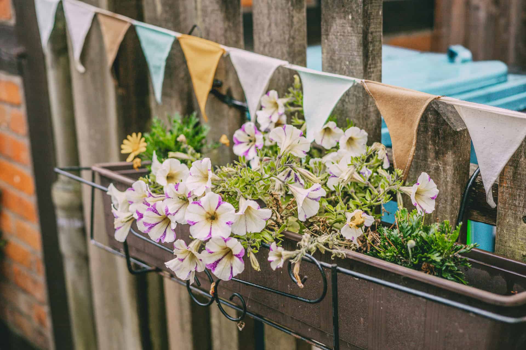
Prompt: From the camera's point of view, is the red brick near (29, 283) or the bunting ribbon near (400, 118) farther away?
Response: The red brick.

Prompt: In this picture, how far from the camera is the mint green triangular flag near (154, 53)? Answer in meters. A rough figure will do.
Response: About 1.4 m.

